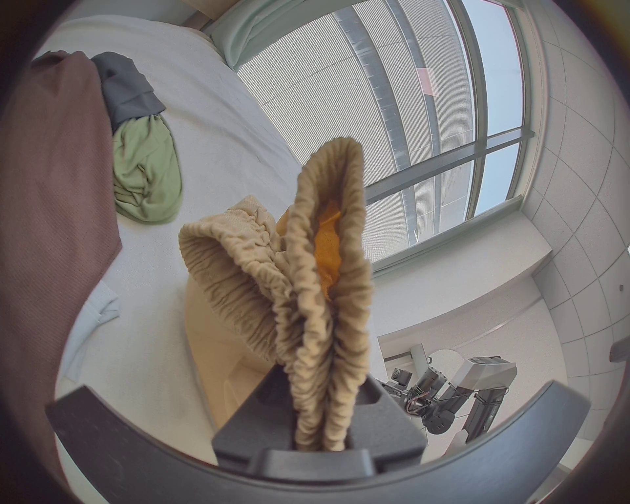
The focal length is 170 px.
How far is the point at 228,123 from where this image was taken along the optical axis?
34.6 centimetres

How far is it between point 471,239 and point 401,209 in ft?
3.796

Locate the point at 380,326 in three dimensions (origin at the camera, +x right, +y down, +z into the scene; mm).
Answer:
(783, 878, 1846)

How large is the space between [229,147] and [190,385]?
17.01 inches

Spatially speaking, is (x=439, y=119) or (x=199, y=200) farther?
(x=439, y=119)

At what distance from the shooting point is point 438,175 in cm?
127.8

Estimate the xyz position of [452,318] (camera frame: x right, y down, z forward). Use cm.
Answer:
(181.6, 86.6, 178.2)

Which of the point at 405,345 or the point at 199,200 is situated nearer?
the point at 199,200

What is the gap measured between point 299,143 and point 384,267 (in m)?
1.667

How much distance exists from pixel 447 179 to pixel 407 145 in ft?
2.018

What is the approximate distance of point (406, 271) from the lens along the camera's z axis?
1.959 metres

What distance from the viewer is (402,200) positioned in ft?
4.888

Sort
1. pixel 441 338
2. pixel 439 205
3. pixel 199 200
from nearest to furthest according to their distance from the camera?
pixel 199 200
pixel 439 205
pixel 441 338

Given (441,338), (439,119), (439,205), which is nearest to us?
(439,119)

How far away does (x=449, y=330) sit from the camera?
1.887 m

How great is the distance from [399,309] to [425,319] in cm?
32.9

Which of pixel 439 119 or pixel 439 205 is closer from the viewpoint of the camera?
pixel 439 119

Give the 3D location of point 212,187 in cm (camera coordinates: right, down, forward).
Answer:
(-17.2, -11.0, 24.9)

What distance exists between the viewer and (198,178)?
22.4 cm

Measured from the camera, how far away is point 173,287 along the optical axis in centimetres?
14.7

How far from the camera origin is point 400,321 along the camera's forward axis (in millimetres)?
1769

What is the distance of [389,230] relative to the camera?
68.66 inches

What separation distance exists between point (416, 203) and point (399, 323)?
1342 millimetres
